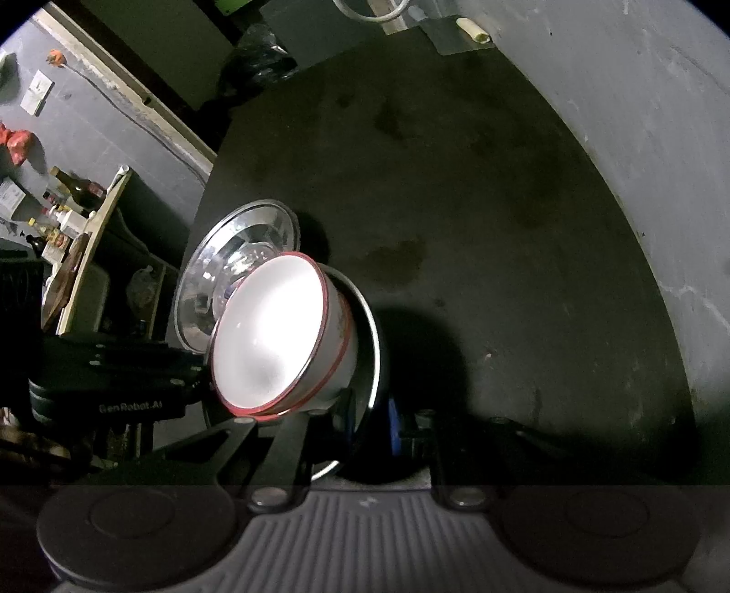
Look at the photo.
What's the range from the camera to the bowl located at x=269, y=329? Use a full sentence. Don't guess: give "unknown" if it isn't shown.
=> The estimated depth of the bowl located at x=269, y=329 from the camera is 16.0 centimeters.
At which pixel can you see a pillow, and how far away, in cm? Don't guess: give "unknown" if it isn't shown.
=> unknown
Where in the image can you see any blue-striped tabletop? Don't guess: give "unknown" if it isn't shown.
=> unknown
